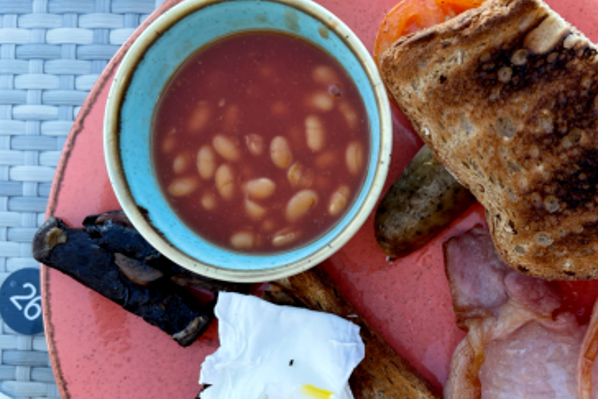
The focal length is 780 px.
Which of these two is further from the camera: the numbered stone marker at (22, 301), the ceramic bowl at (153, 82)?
numbered stone marker
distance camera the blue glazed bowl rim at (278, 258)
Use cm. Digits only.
28.6
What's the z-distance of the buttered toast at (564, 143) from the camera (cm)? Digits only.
28.4
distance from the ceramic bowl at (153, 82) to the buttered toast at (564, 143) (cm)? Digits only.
15.0
